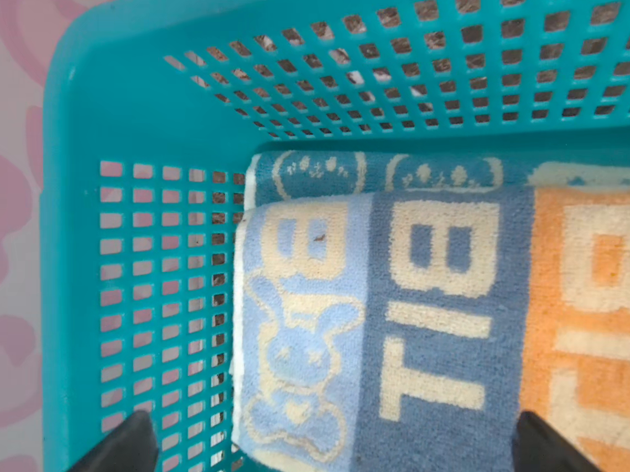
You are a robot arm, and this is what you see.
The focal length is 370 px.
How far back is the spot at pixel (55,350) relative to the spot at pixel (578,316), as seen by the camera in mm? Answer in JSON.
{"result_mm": 33}
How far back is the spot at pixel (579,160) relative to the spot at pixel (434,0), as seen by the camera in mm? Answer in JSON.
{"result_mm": 44}
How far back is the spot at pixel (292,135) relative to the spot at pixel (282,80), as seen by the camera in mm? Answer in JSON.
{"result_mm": 55}
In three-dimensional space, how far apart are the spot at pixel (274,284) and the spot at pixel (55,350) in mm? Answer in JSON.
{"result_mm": 91}
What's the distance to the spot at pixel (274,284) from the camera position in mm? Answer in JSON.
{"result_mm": 175}
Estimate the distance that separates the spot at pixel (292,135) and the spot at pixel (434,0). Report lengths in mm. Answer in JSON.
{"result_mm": 108}
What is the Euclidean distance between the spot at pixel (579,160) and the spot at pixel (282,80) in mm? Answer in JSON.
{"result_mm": 121}
